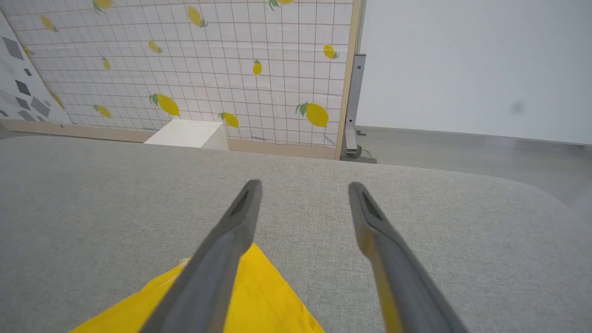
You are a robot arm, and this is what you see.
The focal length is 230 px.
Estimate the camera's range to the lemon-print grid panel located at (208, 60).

76.5 cm

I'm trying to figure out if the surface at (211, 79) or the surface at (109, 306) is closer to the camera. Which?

the surface at (109, 306)

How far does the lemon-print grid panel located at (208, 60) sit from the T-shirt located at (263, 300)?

78.9 cm

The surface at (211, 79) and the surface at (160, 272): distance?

74.3 cm

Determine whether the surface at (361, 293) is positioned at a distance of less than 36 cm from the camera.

yes

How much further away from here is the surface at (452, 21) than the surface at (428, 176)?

39.8 cm

